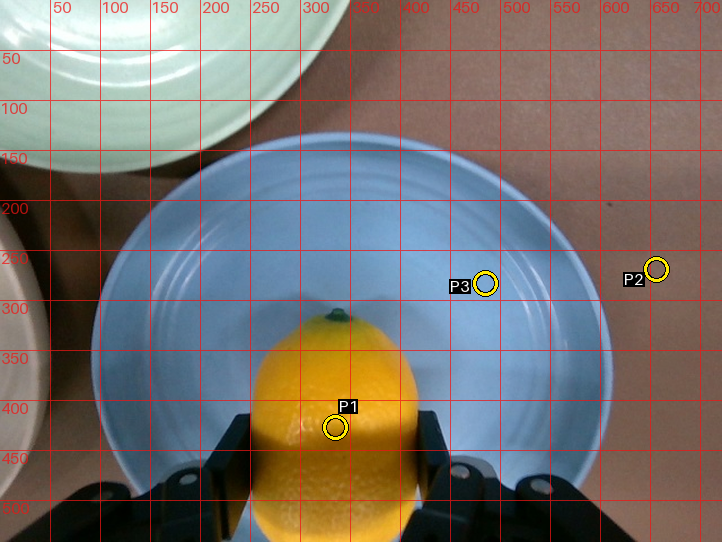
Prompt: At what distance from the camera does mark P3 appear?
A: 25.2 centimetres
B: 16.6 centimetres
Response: B: 16.6 centimetres

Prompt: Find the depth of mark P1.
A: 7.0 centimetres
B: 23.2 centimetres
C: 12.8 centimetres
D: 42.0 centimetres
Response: C: 12.8 centimetres

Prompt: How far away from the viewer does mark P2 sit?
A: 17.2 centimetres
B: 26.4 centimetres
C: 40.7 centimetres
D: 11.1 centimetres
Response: A: 17.2 centimetres

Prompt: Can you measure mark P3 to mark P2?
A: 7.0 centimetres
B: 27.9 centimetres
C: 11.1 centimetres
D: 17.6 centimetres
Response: A: 7.0 centimetres

